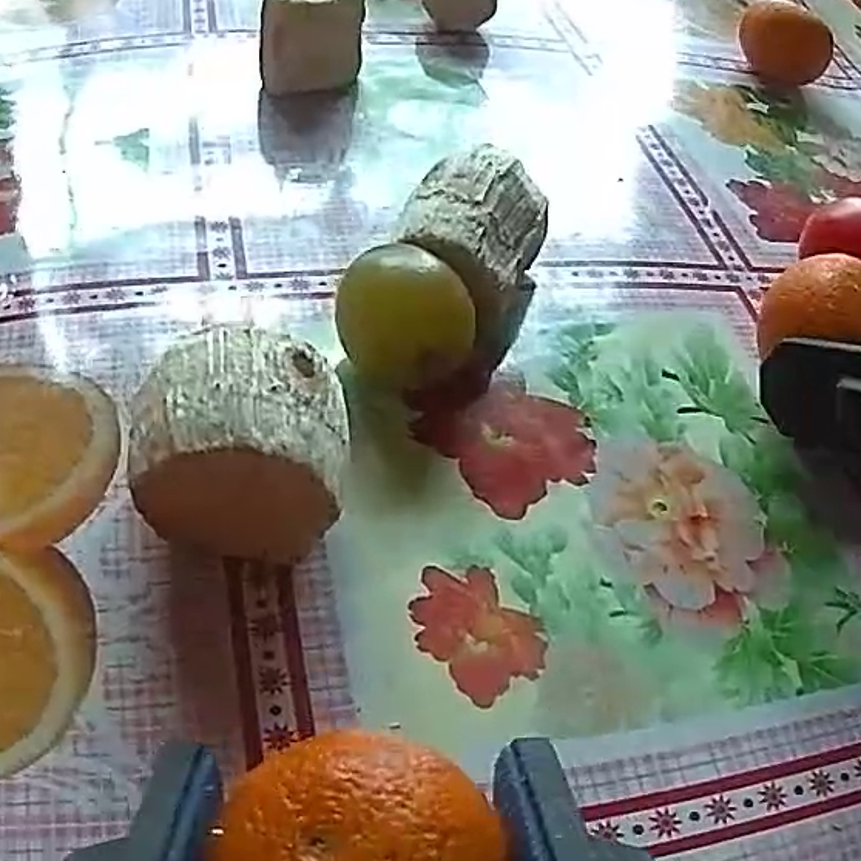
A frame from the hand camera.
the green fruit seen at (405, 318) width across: 24 mm.
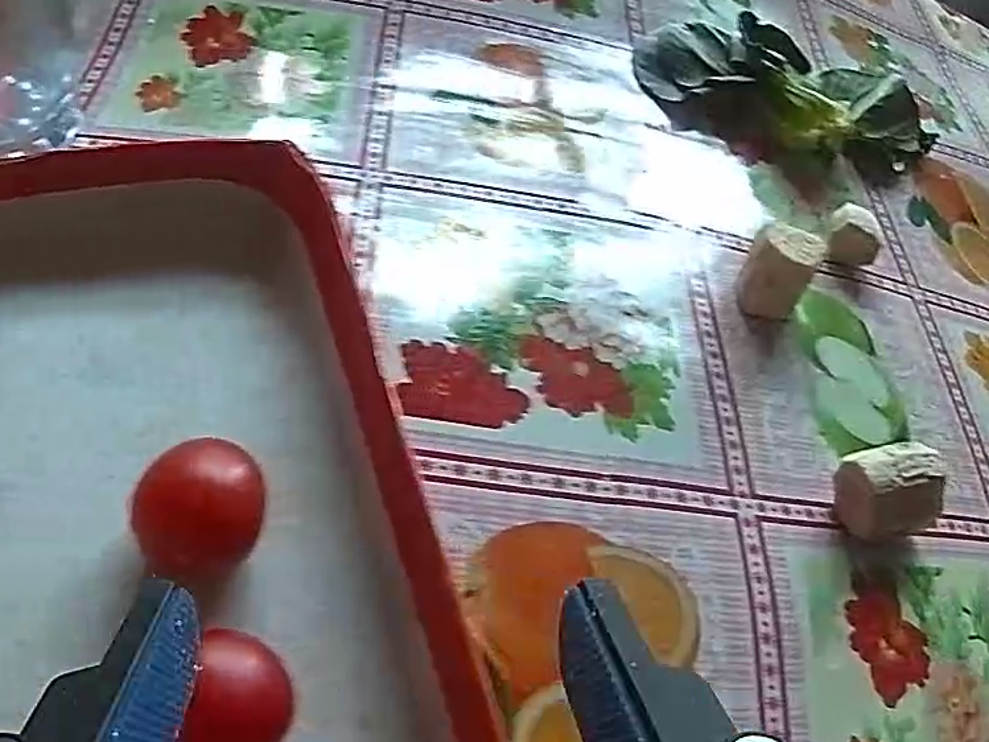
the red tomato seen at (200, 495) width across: 32 mm.
